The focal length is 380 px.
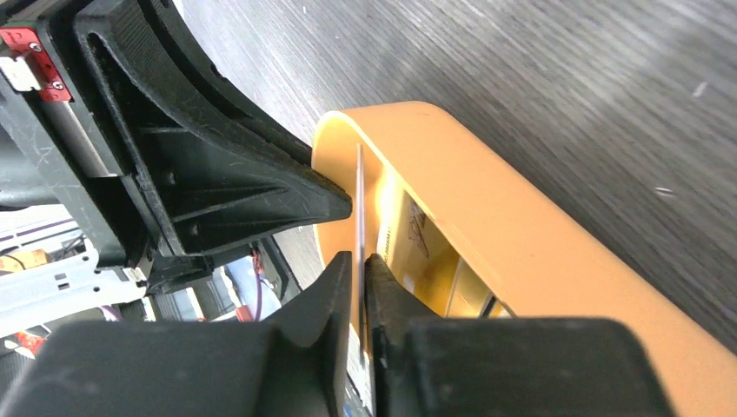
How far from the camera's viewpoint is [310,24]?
211 mm

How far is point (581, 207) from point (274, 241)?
391mm

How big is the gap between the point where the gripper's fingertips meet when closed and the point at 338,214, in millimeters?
36

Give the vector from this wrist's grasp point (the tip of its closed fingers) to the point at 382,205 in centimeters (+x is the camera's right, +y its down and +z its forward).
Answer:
(1.2, -2.2, 2.8)

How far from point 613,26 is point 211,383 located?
0.371 ft

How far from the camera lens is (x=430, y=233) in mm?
156

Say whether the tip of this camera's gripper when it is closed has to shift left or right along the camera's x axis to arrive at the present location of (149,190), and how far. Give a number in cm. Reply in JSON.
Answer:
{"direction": "left", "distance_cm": 7.4}

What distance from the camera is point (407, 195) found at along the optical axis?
159 mm

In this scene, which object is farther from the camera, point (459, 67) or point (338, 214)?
point (338, 214)

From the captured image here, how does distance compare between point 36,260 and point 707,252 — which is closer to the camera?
point 707,252

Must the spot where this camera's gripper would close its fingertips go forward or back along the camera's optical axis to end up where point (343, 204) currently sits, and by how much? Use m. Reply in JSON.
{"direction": "forward", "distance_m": 0.027}

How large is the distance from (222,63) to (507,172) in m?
0.361

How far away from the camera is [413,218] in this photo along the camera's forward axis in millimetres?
160

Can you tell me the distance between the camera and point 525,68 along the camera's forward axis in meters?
0.115

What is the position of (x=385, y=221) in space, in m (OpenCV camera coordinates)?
(0.010, 0.004, 0.179)

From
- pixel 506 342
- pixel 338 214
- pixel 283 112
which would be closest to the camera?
pixel 506 342

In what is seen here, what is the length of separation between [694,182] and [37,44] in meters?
0.164

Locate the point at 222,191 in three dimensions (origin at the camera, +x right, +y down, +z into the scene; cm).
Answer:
(-6.0, -0.9, 15.8)

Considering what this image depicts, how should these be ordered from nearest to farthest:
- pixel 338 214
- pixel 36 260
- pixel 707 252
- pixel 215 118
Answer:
1. pixel 707 252
2. pixel 215 118
3. pixel 338 214
4. pixel 36 260

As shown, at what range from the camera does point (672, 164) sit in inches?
3.58

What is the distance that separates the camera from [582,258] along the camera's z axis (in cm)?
9.5

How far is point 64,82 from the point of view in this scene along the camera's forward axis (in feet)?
0.330

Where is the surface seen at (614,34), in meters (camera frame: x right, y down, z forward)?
(0.062, -0.044, 0.092)

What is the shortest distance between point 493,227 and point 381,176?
8.0 centimetres

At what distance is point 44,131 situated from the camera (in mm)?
105

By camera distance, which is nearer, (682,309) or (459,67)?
(682,309)

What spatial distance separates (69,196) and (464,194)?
0.415ft
